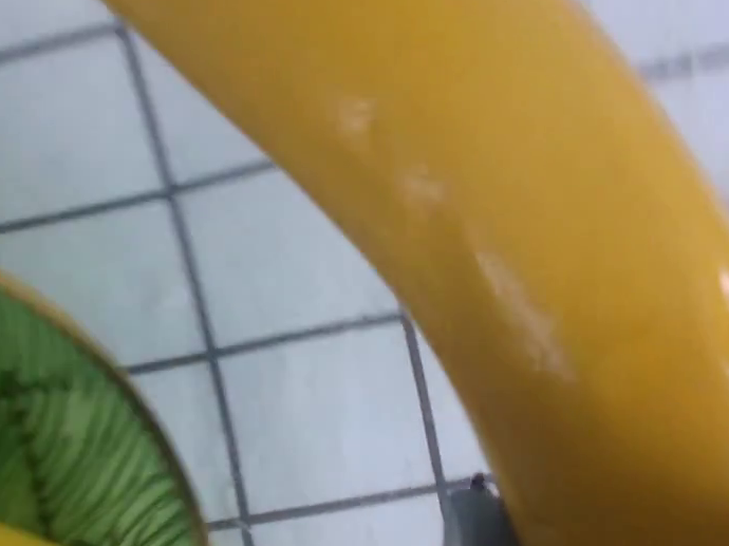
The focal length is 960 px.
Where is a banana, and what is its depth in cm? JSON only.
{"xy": [548, 292], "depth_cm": 7.4}
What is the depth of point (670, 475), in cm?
7.6
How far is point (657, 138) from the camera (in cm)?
7.6
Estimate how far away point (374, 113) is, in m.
0.074
